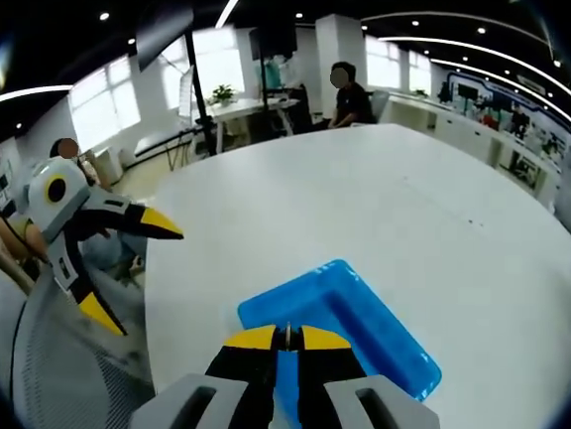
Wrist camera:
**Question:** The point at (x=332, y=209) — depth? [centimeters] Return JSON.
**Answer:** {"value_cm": 37.8}

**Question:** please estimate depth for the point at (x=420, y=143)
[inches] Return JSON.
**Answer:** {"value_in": 27.1}

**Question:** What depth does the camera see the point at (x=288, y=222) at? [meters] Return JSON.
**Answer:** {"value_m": 0.357}

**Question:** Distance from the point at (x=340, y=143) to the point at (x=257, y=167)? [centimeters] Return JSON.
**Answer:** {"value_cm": 31.0}

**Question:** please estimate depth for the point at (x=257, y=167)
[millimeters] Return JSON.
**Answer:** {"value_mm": 561}

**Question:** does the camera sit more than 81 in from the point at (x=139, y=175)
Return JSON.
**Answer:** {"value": true}

